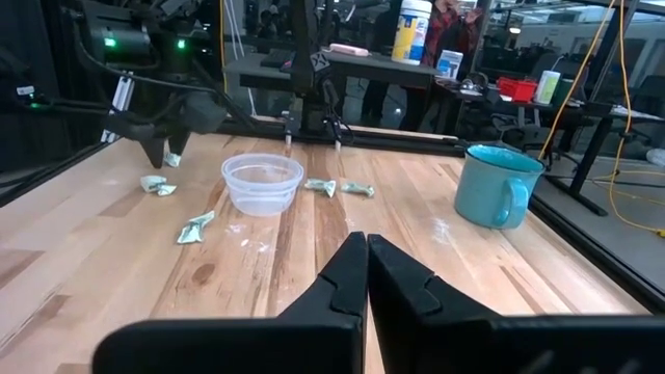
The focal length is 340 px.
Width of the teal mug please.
About 9.5 centimeters.

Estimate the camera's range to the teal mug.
About 45.6 centimeters.

